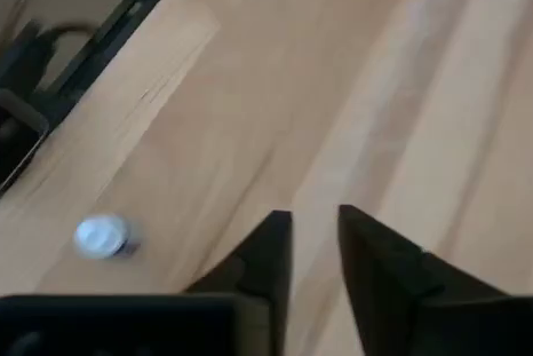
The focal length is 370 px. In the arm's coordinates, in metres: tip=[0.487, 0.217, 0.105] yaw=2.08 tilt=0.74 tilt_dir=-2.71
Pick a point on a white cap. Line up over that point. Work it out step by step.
White cap: at (101, 234)
Spot straight below the gripper: (286, 257)
Gap right in the image ≈ -0.083 m
Gap up in the image ≈ 0.004 m
Image right, in the arm's axes = (cos(yaw), sin(yaw)) = (cos(2.08), sin(2.08)) = (-0.487, 0.873)
Image up, in the arm's axes = (-sin(yaw), cos(yaw)) = (-0.873, -0.487)
Move = gap right × image right + gap up × image up = -0.083 × (-0.487, 0.873) + 0.004 × (-0.873, -0.487) = (0.037, -0.074) m
Goal = tip + move = (0.487, 0.217) + (0.037, -0.074) = (0.524, 0.143) m
Length of the move = √(0.037² + (-0.074)²) = 0.083 m
Lined up already (within 0.02 m)? 0.083 ≥ 0.02, so no
